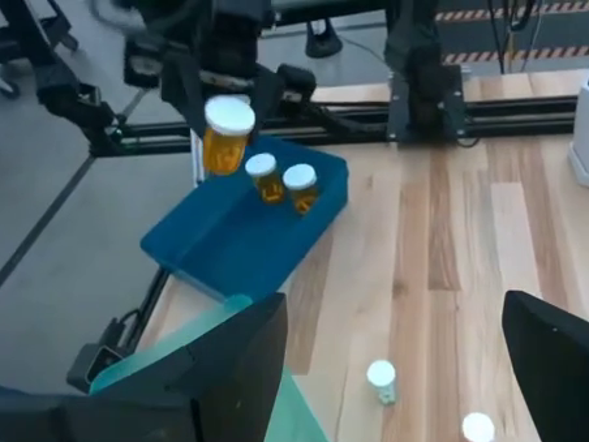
Tell me how wide the cap at (228, 112) is. Give it in inches. Digits only. -> 1.8
Which is closer to where the photo was taken from, the medicine bottle at (299, 176) or the cap at (228, 112)? -> cap
